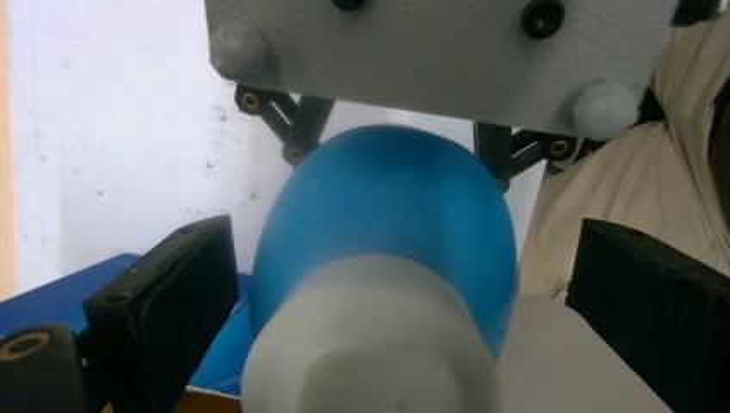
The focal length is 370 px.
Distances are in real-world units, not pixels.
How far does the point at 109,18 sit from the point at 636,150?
55.9 cm

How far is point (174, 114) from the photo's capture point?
1.132 ft

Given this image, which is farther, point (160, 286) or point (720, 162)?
point (720, 162)

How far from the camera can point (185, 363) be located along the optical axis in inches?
2.97

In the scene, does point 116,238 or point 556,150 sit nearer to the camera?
point 556,150

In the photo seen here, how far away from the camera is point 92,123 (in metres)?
0.353

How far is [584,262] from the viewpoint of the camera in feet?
0.281

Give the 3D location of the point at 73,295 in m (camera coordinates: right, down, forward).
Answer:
(-0.220, 0.067, 0.280)

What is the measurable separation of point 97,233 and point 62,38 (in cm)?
18.5

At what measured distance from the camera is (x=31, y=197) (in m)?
0.373

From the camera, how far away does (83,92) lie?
0.347 m

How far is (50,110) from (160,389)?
40.8cm

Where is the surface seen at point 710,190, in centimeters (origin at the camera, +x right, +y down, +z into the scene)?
(36.3, -1.7, 38.7)

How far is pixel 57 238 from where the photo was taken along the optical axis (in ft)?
1.246

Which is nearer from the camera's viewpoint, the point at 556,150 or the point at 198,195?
the point at 556,150

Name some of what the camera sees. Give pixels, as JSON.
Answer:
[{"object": "white cap", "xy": [371, 353]}]

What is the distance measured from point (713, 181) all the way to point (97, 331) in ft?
1.711

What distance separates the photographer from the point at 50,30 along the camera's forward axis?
0.338 metres
